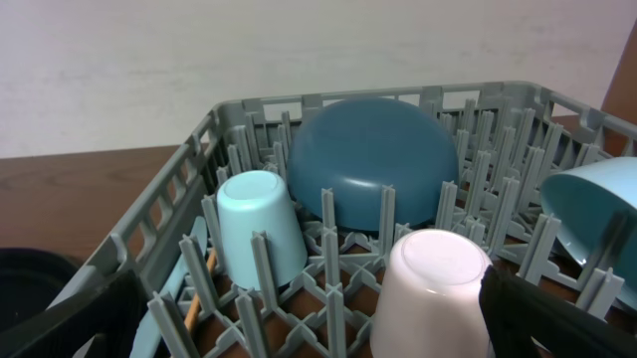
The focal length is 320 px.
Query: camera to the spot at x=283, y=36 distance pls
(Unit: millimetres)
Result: Close to 530 millimetres.
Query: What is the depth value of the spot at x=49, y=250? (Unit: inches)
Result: Roughly 14.9 inches.
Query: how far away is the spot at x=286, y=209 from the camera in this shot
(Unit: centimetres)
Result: It's about 26.0 centimetres away.
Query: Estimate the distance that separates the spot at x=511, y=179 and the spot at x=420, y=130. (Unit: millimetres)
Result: About 100 millimetres, straight-line.
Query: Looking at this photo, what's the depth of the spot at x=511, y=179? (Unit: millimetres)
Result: 272 millimetres from the camera.
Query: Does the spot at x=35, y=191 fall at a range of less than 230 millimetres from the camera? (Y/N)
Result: N
